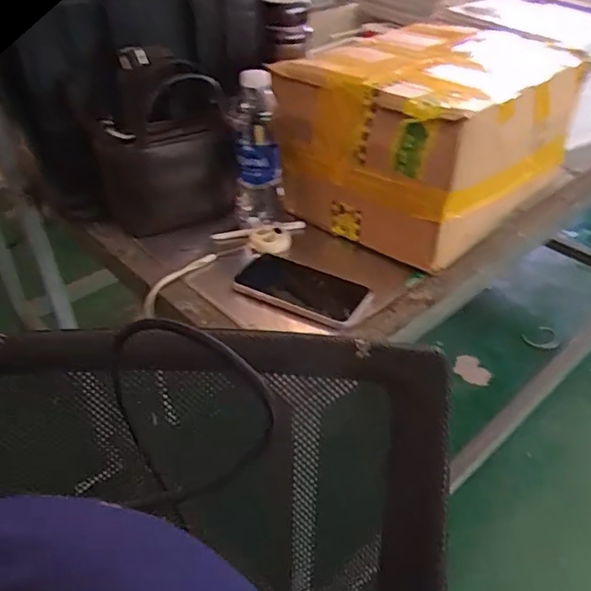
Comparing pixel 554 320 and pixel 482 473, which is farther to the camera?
pixel 554 320

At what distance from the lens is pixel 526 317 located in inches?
65.49

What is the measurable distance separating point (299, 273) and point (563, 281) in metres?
1.37

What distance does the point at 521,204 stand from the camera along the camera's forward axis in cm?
78.5

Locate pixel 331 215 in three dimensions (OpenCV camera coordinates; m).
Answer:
(0.051, -0.111, 0.776)

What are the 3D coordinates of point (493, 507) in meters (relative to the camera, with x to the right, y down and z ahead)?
(0.452, 0.485, 1.276)

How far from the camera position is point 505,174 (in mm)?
721

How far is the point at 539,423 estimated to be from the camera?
1.40 metres

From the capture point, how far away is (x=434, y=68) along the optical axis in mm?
764

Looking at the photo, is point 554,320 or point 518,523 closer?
point 518,523

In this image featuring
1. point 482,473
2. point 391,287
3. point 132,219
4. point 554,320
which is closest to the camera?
point 391,287

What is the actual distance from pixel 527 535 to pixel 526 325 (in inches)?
25.69

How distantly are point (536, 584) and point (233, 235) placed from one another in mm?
977

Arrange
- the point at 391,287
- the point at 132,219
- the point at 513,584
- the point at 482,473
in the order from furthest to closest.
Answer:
the point at 482,473
the point at 513,584
the point at 132,219
the point at 391,287

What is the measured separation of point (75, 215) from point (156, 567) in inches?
29.03

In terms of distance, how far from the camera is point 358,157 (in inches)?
27.57

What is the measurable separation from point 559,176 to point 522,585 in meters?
0.84

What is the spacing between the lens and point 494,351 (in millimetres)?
1748

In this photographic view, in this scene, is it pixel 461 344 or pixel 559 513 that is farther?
pixel 461 344

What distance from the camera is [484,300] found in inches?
63.59

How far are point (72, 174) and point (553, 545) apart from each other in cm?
121.1

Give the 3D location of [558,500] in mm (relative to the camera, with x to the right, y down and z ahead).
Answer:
(605, 472, 1285)

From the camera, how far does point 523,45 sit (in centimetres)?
86.5
